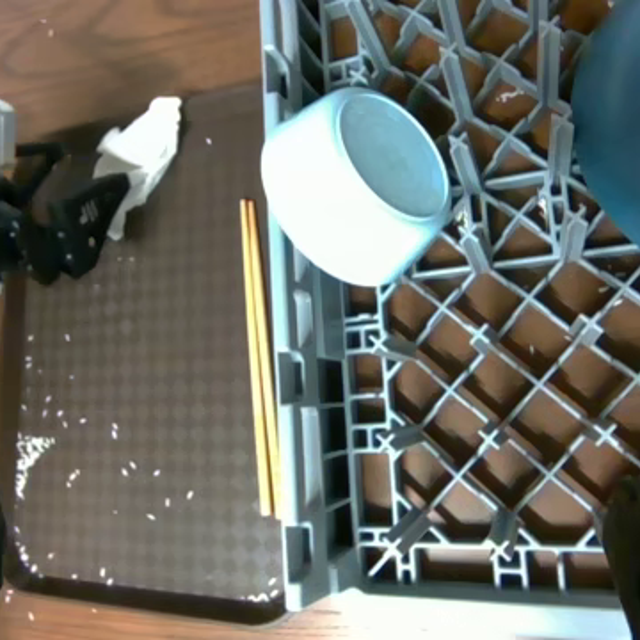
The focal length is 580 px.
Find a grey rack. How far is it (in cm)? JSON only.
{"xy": [520, 187], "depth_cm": 37.6}
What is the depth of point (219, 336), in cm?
45.2
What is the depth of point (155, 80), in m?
0.515
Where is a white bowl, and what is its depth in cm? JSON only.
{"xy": [354, 171], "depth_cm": 29.7}
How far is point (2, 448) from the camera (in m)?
0.521
